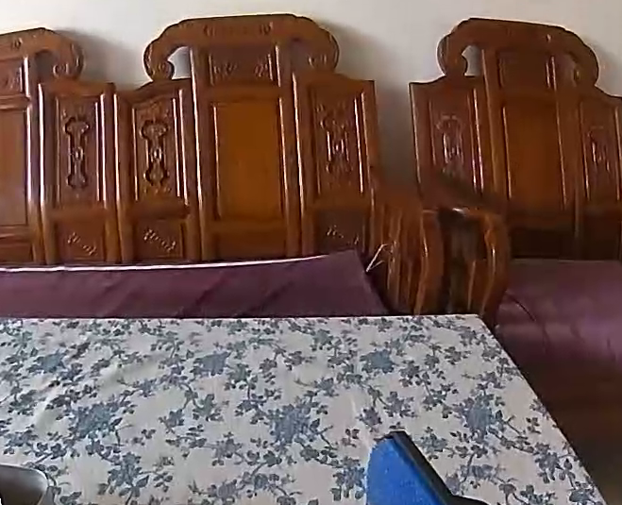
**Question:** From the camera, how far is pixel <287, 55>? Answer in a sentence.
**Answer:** The range from the camera to pixel <287, 55> is 150 centimetres.

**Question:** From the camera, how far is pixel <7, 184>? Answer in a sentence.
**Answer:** The range from the camera to pixel <7, 184> is 148 centimetres.

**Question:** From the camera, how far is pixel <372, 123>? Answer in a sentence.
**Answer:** The range from the camera to pixel <372, 123> is 154 centimetres.

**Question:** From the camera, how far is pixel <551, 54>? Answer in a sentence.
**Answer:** The range from the camera to pixel <551, 54> is 154 centimetres.

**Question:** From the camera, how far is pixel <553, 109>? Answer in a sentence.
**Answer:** The range from the camera to pixel <553, 109> is 156 centimetres.

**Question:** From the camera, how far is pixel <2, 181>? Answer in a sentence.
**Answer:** The range from the camera to pixel <2, 181> is 148 centimetres.

